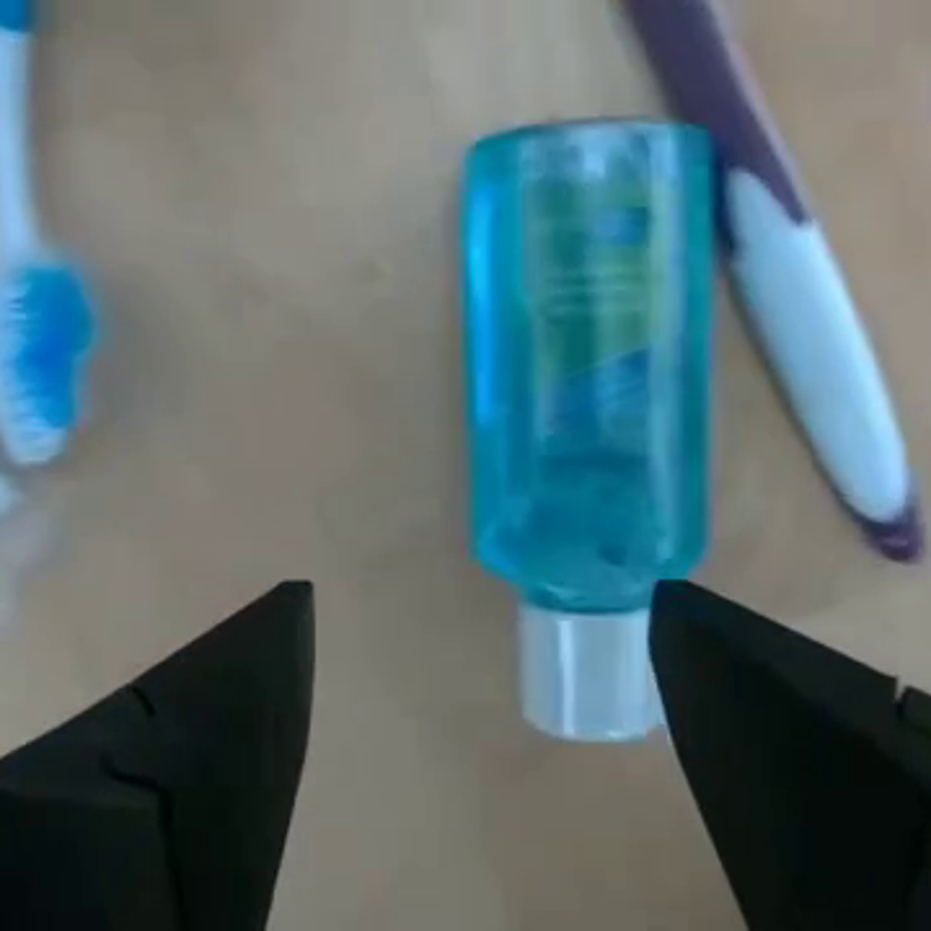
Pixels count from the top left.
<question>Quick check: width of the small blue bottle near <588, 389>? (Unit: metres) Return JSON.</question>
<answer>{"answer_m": 0.036}</answer>
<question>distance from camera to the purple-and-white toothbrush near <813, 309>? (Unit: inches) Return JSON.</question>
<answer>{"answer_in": 5.0}</answer>
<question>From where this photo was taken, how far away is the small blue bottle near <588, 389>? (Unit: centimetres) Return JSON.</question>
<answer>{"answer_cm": 11.7}</answer>
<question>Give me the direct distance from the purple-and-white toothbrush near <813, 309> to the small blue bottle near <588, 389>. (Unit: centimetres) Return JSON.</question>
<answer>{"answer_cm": 4.1}</answer>
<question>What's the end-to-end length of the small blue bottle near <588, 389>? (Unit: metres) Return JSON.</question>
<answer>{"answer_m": 0.091}</answer>
